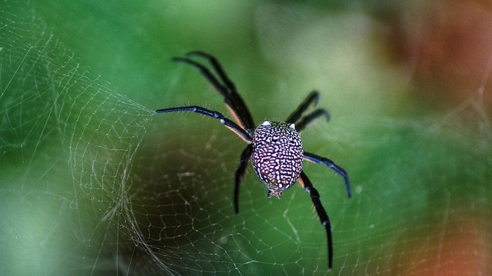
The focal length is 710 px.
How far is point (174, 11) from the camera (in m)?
0.162
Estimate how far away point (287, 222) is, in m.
0.157
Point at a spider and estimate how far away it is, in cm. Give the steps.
Location: (267, 141)
Endpoints: (187, 54), (331, 266)
Size in pixels = sqrt((331 - 187)^2 + (266 - 54)^2) = 256 px
Physical size ≈ 4.4 cm
Distance = focal length * physical size / size in pixels = 710 * 4.4 / 256 = 12.2 cm
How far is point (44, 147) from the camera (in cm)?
13.0
